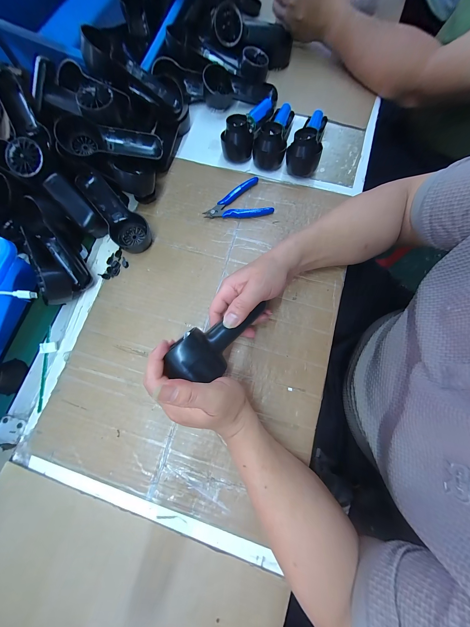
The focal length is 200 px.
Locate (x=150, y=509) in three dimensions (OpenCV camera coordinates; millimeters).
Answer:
(-113, 261, 271)

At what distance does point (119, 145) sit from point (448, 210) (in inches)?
19.07

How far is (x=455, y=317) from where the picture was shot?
0.762 ft

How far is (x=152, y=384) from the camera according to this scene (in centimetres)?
20.2

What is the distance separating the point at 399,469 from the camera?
0.220 meters

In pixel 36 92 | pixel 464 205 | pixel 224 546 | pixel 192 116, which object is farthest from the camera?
pixel 192 116

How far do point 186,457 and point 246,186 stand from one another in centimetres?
45.4

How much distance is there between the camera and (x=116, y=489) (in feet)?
0.904

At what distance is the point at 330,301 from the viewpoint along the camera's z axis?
332mm

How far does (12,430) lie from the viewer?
29.9 centimetres

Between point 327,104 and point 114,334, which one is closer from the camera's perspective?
point 114,334

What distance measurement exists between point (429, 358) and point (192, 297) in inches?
12.81

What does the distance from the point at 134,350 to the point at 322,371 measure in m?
0.291

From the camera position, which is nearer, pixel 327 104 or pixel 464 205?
pixel 464 205

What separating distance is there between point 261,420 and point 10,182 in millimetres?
557

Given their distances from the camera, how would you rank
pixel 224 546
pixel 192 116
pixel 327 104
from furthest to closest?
pixel 327 104
pixel 192 116
pixel 224 546

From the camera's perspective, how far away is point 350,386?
0.339m

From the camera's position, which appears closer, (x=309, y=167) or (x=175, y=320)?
(x=175, y=320)

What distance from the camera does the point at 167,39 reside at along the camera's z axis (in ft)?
1.248

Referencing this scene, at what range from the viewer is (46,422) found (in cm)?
29.7

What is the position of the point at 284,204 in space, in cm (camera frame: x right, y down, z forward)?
(9.2, -20.2, 37.8)

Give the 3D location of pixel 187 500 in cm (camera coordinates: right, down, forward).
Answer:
(-6.4, 25.0, 27.2)

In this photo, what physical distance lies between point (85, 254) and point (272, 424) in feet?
1.420
